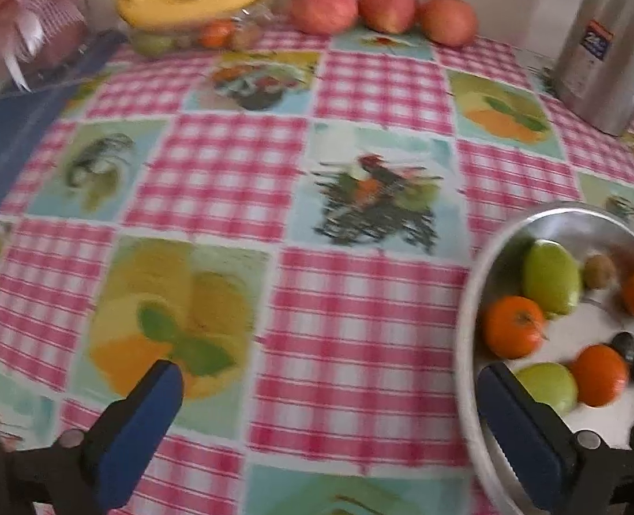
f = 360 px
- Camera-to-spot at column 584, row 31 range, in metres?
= 0.247
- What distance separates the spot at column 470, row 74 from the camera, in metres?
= 0.328
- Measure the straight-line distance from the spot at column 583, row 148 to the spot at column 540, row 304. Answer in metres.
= 0.223
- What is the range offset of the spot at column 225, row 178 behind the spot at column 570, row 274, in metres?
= 0.075
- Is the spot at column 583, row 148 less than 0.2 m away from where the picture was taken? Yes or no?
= no
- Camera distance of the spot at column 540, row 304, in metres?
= 0.182
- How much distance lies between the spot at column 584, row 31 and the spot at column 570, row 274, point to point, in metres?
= 0.306
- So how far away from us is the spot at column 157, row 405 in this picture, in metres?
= 0.086
